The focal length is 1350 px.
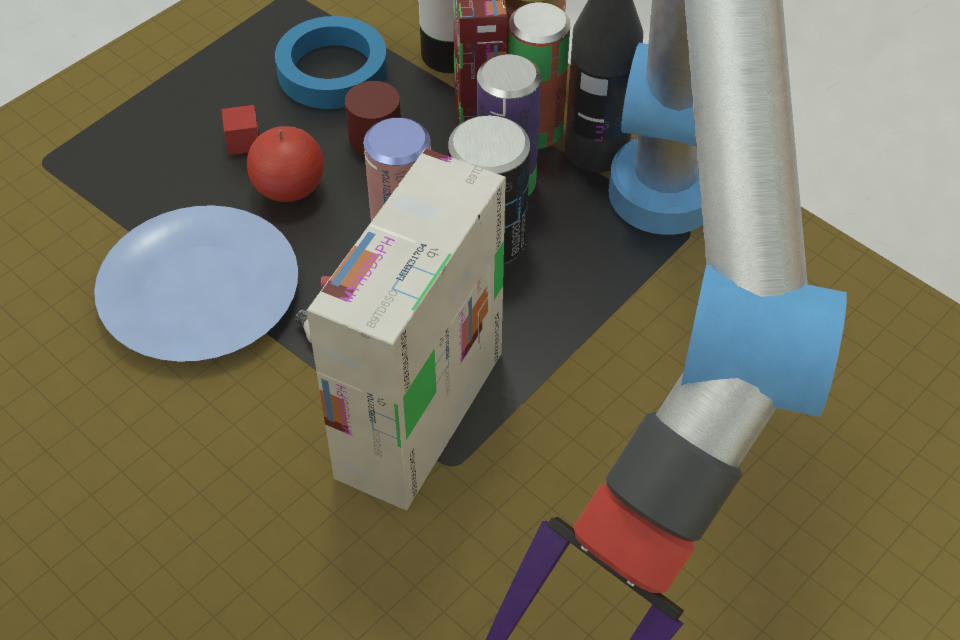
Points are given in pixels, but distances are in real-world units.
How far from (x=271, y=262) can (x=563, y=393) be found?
0.907ft

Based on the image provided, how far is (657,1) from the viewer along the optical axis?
974 mm

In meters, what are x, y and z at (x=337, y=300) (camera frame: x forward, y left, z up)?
(0.869, 0.092, 0.013)

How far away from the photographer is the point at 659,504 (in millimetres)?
766

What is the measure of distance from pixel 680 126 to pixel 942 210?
1.55 m

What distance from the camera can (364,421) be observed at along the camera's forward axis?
0.94 metres

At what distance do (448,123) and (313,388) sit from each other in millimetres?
321

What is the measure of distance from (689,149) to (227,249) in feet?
1.33

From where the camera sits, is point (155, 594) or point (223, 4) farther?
point (223, 4)

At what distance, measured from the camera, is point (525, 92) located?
1.10m

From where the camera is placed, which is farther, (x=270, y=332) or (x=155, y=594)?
(x=270, y=332)

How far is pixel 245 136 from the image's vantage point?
1.23 metres

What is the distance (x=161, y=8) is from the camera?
2.83 m

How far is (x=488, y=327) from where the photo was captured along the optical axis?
103.7 cm

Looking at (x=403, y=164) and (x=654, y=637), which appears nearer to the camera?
(x=654, y=637)

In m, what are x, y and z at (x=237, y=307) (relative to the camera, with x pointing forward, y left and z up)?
(1.127, 0.203, 0.010)

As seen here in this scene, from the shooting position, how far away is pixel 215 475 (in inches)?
40.63
